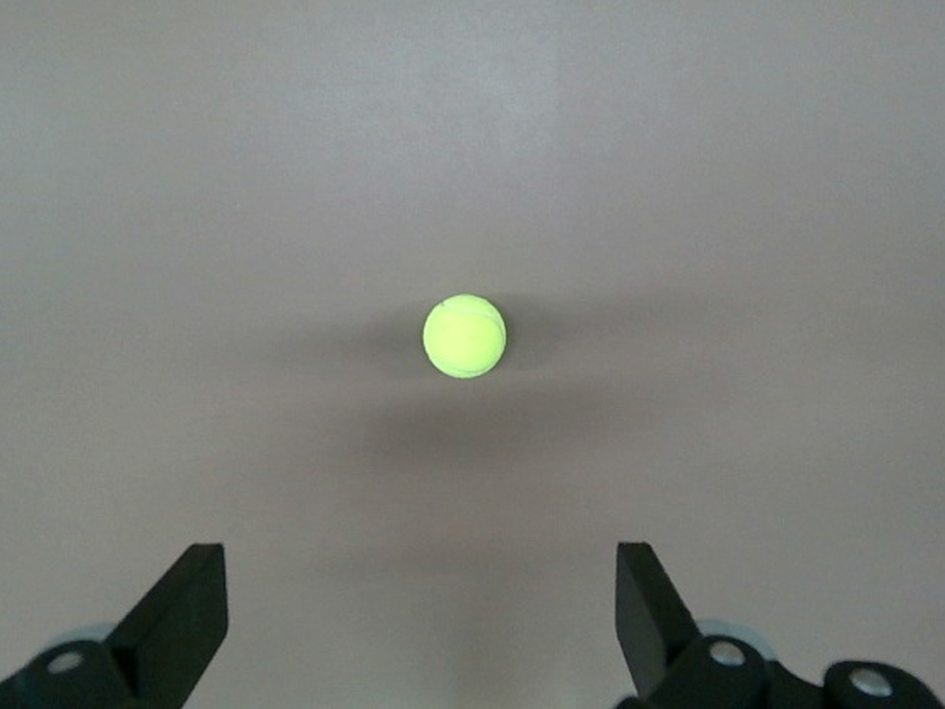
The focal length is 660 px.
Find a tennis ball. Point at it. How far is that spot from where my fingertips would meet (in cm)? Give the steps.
Where the fingertips would meet: pixel (423, 556), depth ≈ 16.4 cm
Tennis ball: pixel (465, 325), depth ≈ 48.0 cm
Ahead = object depth - fingertip depth = 48.0 - 16.4 = 31.6 cm
Right of the fingertips ≈ 1.1 cm
Down from the fingertips ≈ -4.8 cm
Total distance = √(ahead² + right² + down²) = √(31.6² + 1.1² + (-4.8)²) = 32.0 cm
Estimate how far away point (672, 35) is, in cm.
51.4
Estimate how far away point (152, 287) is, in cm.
56.2
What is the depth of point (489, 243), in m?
0.55
